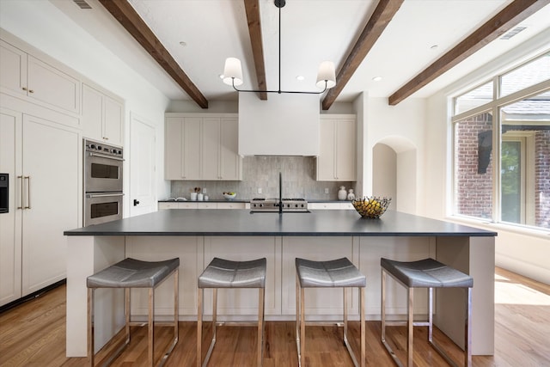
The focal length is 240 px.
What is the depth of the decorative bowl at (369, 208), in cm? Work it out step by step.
Edge pixels: (351, 202), (390, 202)
Physical size ≈ 34.0 cm
Size in pixels = 390 - 351 = 39 px
Depth = focal length * physical size / size in pixels = 240 * 34.0 / 39 = 209.2 cm
